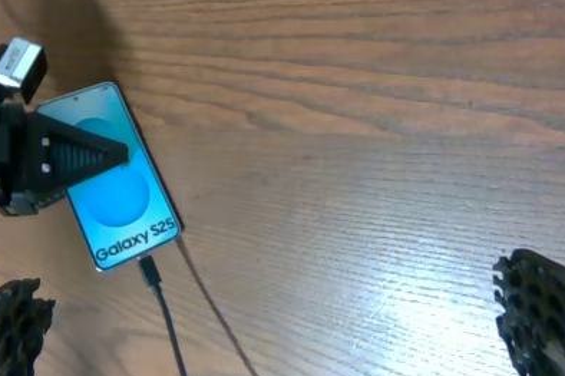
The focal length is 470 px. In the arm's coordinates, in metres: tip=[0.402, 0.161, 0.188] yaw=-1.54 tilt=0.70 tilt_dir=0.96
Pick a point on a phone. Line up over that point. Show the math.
Phone: pixel (121, 201)
Spot straight below the gripper: (453, 190)
Offset right in the image ≈ -0.241 m
Offset up in the image ≈ -0.027 m
Image right, in the arm's axes = (cos(yaw), sin(yaw)) = (cos(-1.54), sin(-1.54)) = (0.031, -1.000)
Image up, in the arm's axes = (-sin(yaw), cos(yaw)) = (1.000, 0.031)
Move = offset right * image right + offset up * image up = -0.241 * (0.031, -1.000) + (-0.027) * (1.000, 0.031) = (-0.034, 0.240) m
Target = tip + move = (0.402, 0.161) + (-0.034, 0.240) = (0.368, 0.401) m
Length of the move = sqrt((-0.034)^2 + 0.240^2) = 0.242 m
Lined up already (within 0.02 m)? 0.242 >= 0.02, so no
